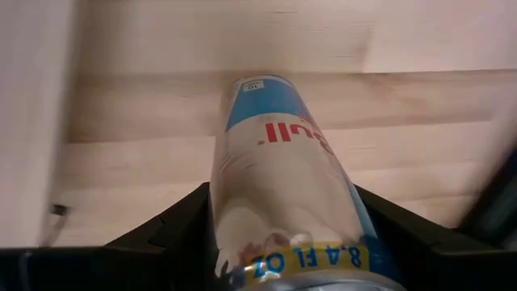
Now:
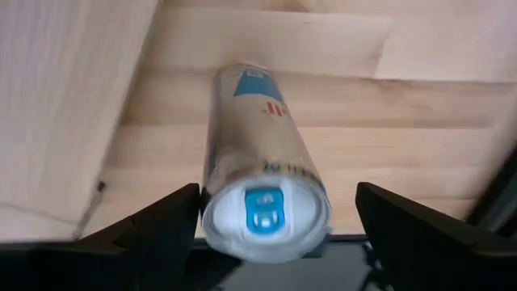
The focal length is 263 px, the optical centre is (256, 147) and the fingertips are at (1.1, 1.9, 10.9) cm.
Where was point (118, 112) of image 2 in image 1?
[55, 133]
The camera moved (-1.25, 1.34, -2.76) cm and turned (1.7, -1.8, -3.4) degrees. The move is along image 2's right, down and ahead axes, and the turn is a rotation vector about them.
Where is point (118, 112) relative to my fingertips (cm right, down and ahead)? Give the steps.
Same point in image 1: (55, 133)
Lens distortion: small
Corrected for the turn = (55, 133) rotated by (-1.7, 1.8, 3.4) degrees = (69, 130)
Shift in x = 69 − 118 = -49 px
Pixels from centre = 69 − 256 = -187 px
Depth = (focal length × move right − pixels from centre × move ahead) ÷ shift = (263 × (-1.25) − (-187) × (-2.76)) ÷ (-49) = (-328.75 − 516.12) ÷ (-49) = -844.87 ÷ (-49) = 17.2 cm
Right of the camera = (x − centre x) × depth ÷ focal length = (118 − 256) × 17.2 ÷ 263 = -9.0 cm
Down from the camera = (y − centre y) × depth ÷ focal length = (112 − 147) × 17.2 ÷ 263 = -2.3 cm
Offset = (right, down, depth) − fingertips = (-9.0, -2.3, 17.2) − (1.1, 1.9, 10.9) = (-10.1, -4.2, 6.3) cm
Between the fingers? no
